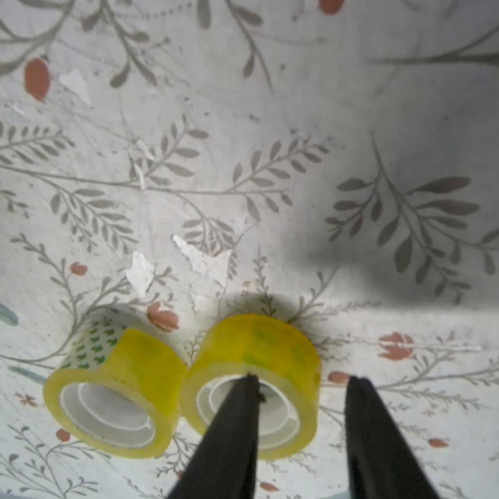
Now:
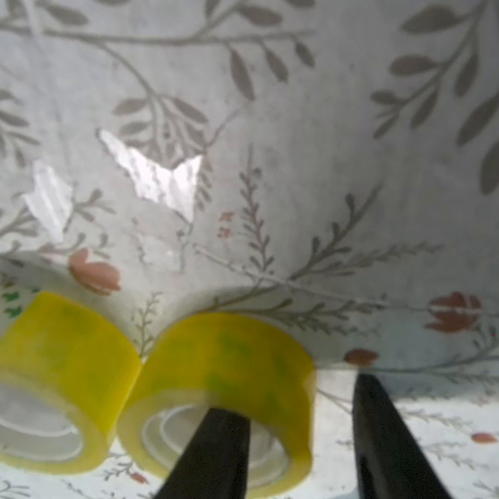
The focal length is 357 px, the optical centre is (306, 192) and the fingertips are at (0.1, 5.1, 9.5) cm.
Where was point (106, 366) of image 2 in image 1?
[169, 378]
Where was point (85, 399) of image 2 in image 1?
[156, 399]
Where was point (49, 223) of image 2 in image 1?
[138, 286]
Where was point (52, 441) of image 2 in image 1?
[133, 433]
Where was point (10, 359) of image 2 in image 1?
[113, 372]
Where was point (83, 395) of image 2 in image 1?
[155, 396]
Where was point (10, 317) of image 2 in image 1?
[110, 345]
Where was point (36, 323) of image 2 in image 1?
[126, 349]
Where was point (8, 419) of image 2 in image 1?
[105, 418]
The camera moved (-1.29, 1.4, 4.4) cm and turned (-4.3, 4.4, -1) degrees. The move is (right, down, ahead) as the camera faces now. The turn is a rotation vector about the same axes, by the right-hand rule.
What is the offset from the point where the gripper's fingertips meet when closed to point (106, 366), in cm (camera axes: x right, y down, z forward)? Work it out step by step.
Same point in image 1: (169, 378)
Lens distortion: small
Without the rotation = (169, 378) rotated by (4.3, -4.4, 1) degrees = (139, 348)
Shift in x = 139 − 106 = 33 px
Pixels from centre = 139 − 306 = -167 px
Depth = (focal length × move right − pixels from centre × move ahead) / shift = (357 × (-1.29) − (-167) × 4.4) / 33 = (-460.53 − (-734.8)) / 33 = 274.27 / 33 = 8.3 cm
Right of the camera ≈ -4.6 cm
Down from the camera ≈ 3.8 cm
From the fingertips = (right, down, depth) − fingertips = (-4.6, 3.8, 8.3) − (0.1, 5.1, 9.5) = (-4.7, -1.3, -1.2) cm
Between the fingers? maybe
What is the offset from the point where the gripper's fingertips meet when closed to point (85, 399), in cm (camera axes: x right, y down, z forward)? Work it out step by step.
Same point in image 1: (156, 399)
Lens distortion: small
Without the rotation = (156, 399) rotated by (4.3, -4.4, 1) degrees = (126, 368)
Shift in x = 126 − 85 = 41 px
Pixels from centre = 126 − 306 = -180 px
Depth = (focal length × move right − pixels from centre × move ahead) / shift = (357 × (-1.29) − (-180) × 4.4) / 41 = (-460.53 − (-792)) / 41 = 331.47 / 41 = 8.1 cm
Right of the camera ≈ -5.0 cm
Down from the camera ≈ 4.4 cm
From the fingertips = (right, down, depth) − fingertips = (-5.0, 4.4, 8.1) − (0.1, 5.1, 9.5) = (-5.1, -0.7, -1.4) cm
Between the fingers? no
